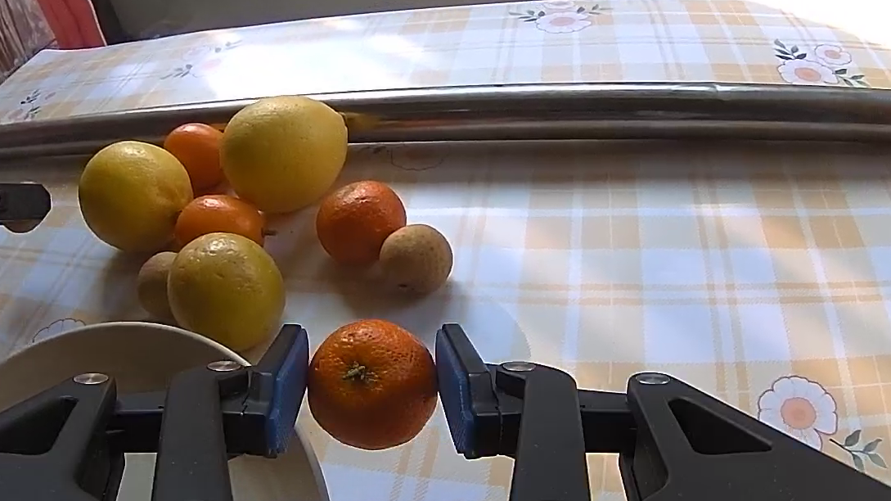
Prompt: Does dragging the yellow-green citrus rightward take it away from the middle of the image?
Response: no

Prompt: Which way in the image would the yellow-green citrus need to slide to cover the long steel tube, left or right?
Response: right

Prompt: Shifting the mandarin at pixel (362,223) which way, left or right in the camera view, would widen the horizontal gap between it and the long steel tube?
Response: left

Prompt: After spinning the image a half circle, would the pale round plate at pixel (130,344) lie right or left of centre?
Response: right

